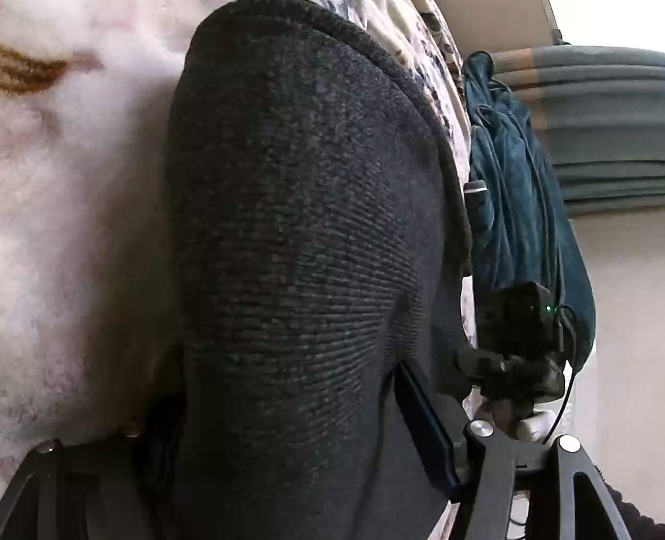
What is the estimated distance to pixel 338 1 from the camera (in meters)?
0.18

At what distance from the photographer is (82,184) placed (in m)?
0.06

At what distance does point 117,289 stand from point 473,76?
3.523 feet

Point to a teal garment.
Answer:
[521, 213]

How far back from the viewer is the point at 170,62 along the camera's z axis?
0.08 metres

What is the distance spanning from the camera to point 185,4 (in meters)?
0.08

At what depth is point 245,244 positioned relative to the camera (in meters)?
0.05

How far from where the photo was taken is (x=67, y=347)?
0.06m

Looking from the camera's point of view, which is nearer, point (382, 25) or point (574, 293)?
point (382, 25)

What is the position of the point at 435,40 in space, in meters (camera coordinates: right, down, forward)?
(0.227, -0.474, 0.537)

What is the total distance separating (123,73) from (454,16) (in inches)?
59.06

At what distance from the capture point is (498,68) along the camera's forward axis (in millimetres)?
1047

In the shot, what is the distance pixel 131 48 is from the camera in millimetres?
64

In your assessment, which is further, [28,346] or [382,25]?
[382,25]

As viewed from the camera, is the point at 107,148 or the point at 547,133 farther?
the point at 547,133

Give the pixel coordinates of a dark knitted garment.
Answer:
(303, 245)

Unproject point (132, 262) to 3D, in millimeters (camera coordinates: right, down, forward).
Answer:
(-50, -2, 72)

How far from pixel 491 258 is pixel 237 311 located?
1.979 ft
